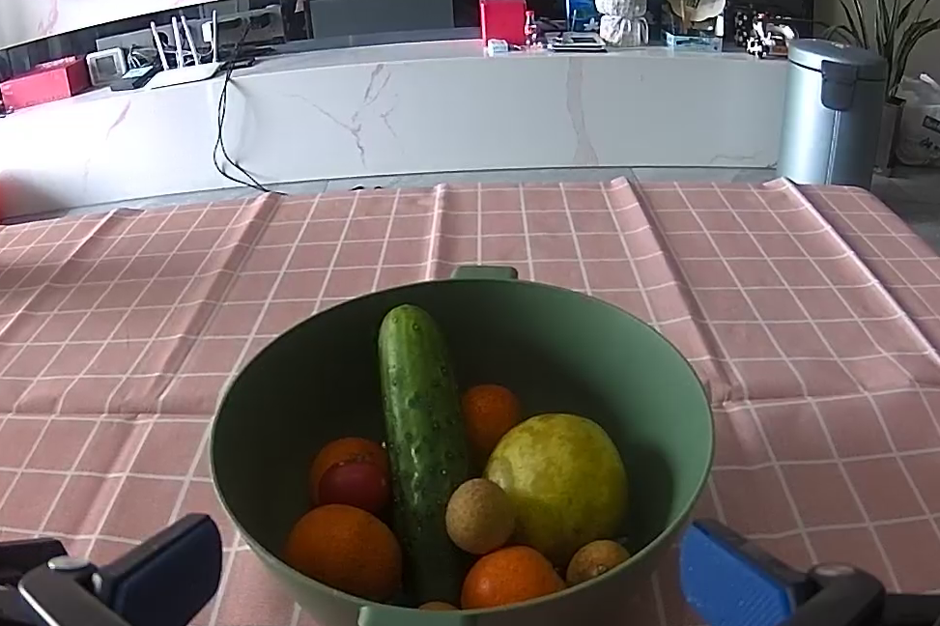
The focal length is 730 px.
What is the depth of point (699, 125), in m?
1.729
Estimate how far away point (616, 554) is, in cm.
25.6
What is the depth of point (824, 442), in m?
0.350
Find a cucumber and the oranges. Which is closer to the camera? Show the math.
Cucumber: at (420, 434), depth ≈ 29.4 cm
Oranges: at (341, 553), depth ≈ 25.6 cm
Compare the depths: 25.6 < 29.4
Closer: oranges
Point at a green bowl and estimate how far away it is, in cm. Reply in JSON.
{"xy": [677, 413], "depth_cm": 28.9}
